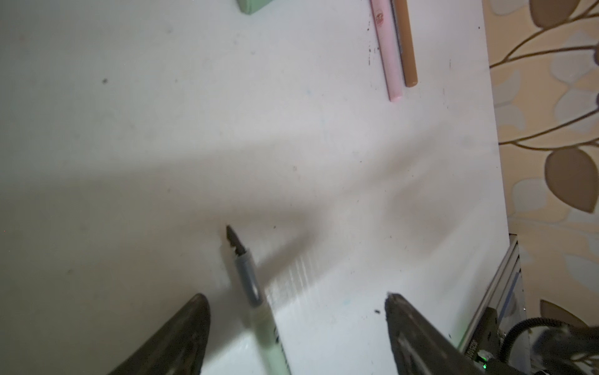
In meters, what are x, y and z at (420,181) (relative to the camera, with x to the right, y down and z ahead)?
(0.123, -0.005, 0.211)

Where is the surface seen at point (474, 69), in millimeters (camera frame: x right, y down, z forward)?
(263, -165, 313)

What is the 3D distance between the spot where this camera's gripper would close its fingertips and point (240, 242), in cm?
4.0

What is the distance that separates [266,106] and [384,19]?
14.6cm

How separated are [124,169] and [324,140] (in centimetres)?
10.6

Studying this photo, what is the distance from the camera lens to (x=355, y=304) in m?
0.15

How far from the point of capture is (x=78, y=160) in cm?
7.5

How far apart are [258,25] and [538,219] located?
1.941 ft

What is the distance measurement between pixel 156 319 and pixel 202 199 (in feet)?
0.16

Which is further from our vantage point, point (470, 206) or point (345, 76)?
point (470, 206)

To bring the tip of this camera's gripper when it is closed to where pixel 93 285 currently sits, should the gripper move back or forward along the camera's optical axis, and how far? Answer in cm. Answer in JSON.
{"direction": "back", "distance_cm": 1.7}

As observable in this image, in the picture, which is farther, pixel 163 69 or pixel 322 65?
pixel 322 65

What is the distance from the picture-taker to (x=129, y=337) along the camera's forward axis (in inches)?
3.25

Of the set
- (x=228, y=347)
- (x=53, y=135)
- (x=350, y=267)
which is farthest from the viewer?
(x=350, y=267)

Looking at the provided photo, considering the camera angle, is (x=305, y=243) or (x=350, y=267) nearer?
(x=305, y=243)

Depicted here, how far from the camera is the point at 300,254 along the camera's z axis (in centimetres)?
12.8

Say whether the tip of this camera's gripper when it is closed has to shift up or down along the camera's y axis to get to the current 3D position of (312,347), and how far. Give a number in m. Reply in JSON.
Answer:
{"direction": "down", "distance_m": 0.044}

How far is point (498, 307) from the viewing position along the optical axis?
0.34m

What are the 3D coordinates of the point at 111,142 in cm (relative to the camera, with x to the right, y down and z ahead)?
(-7.2, -1.6, 8.0)

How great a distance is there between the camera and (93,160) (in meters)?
0.08

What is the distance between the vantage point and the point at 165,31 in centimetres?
9.1

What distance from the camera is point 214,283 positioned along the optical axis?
3.97 inches

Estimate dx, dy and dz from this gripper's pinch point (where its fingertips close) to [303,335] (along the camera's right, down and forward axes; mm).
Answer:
(3, 34, 34)

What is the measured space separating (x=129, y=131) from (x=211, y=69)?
44 millimetres

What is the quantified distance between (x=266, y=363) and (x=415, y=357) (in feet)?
0.26

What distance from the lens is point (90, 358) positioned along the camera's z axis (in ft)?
0.25

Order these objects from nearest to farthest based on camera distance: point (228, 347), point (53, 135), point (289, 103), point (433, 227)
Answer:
point (53, 135), point (228, 347), point (289, 103), point (433, 227)
